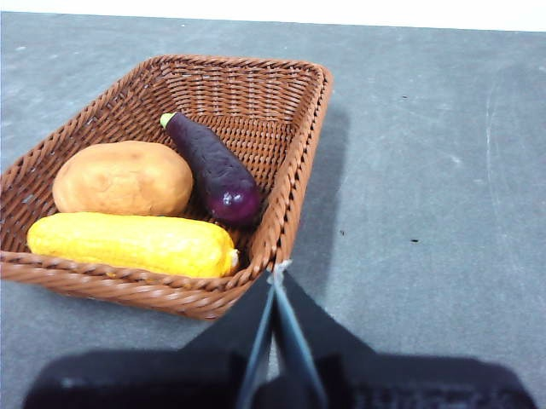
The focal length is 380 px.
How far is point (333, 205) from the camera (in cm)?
31.7
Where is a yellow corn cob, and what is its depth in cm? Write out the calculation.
Pixel: (154, 243)
Edge pixels: (30, 227), (236, 253)
Apparent size = √((236 - 30)² + (253 - 227)²) = 208 px
Physical size ≈ 12.7 cm
Depth = focal length × physical size / apparent size = 380 × 12.7 / 208 = 23.2 cm
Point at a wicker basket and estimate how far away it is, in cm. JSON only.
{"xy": [264, 106], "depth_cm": 39.8}
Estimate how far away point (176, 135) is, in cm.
32.5
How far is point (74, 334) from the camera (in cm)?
23.1
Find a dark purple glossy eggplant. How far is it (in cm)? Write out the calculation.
Pixel: (226, 185)
Edge pixels: (194, 175), (234, 154)
Apparent size = √((234 - 194)² + (175 - 154)²) = 45 px
Physical size ≈ 3.2 cm
Depth = focal length × physical size / apparent size = 380 × 3.2 / 45 = 27.0 cm
